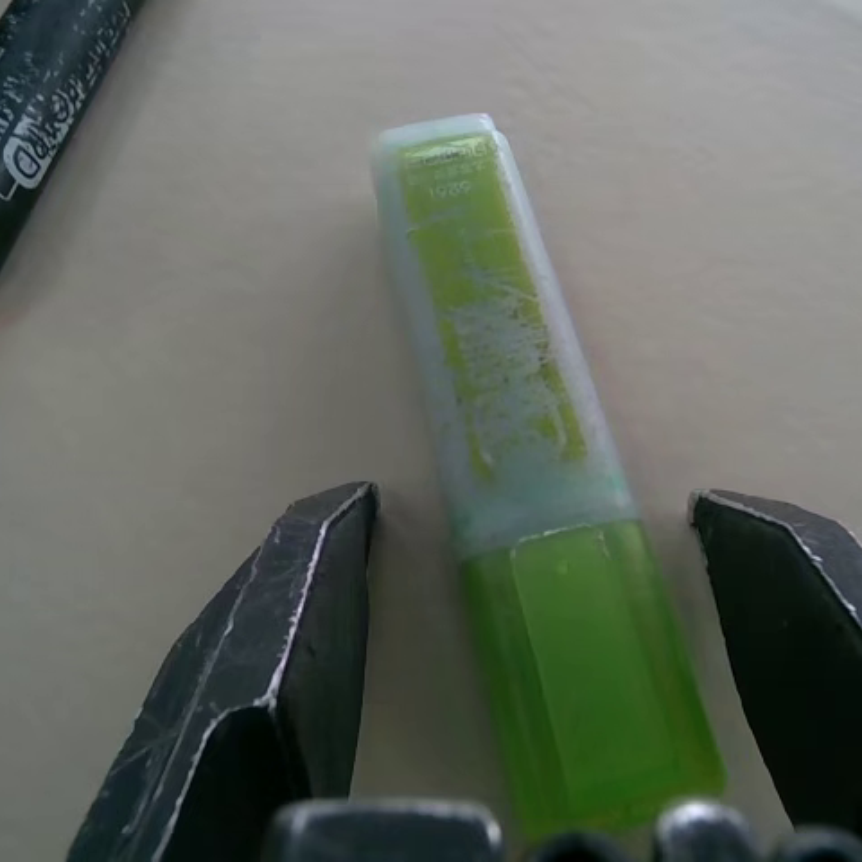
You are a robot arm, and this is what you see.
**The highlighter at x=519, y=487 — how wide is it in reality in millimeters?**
24 mm

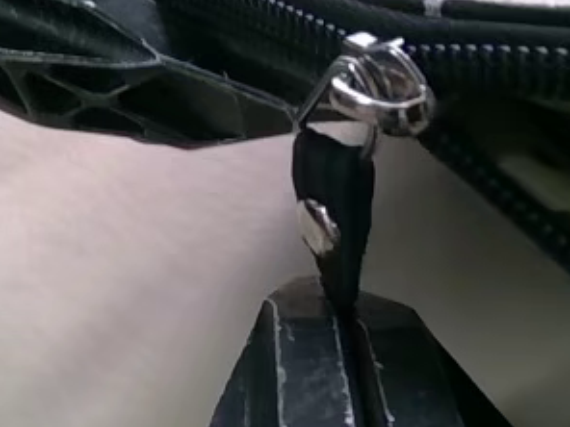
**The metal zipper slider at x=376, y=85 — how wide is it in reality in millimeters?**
10 mm

